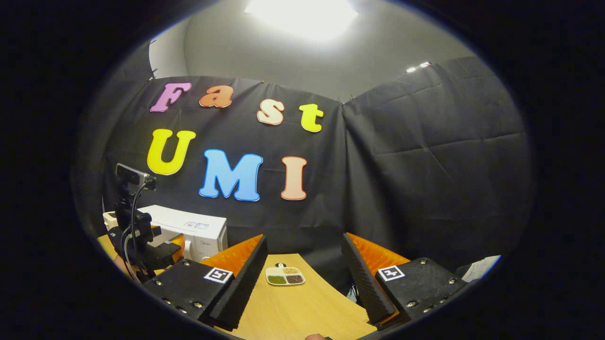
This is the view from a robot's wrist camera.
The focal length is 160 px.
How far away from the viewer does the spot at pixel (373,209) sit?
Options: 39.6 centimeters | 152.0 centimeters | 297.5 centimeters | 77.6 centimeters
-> 77.6 centimeters
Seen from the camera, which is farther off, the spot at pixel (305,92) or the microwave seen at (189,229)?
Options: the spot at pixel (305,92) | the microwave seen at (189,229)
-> the spot at pixel (305,92)
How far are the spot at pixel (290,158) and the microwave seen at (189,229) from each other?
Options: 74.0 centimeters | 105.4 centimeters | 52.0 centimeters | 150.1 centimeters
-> 74.0 centimeters
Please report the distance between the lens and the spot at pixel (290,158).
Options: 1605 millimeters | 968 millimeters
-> 968 millimeters
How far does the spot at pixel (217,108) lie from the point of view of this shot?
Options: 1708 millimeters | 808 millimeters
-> 808 millimeters
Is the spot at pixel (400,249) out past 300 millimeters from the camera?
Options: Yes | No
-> Yes
